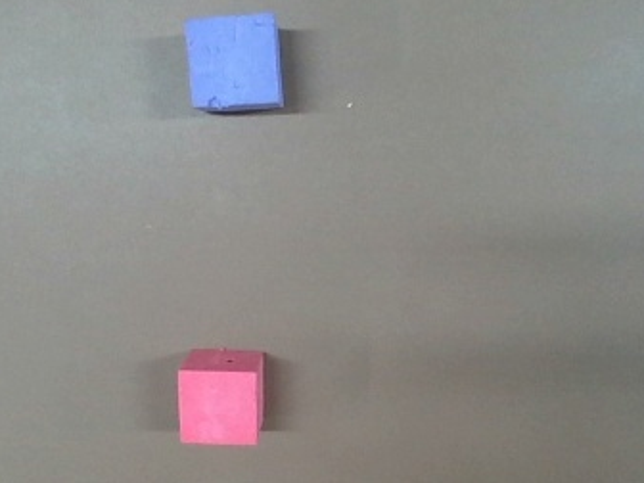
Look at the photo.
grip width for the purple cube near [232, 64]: 6.3 cm
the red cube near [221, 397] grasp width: 6.6 cm
